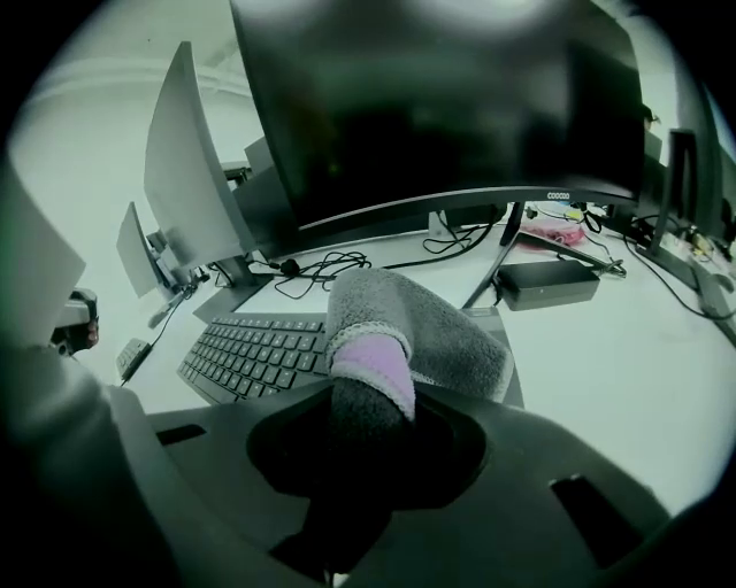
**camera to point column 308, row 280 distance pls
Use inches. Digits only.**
13.2

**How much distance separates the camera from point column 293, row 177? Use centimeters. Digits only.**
13.8

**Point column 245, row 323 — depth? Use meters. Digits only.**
0.214

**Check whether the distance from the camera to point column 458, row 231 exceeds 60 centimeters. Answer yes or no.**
No

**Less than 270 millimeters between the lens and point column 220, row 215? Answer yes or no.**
Yes

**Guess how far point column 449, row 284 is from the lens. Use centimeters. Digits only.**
21.9

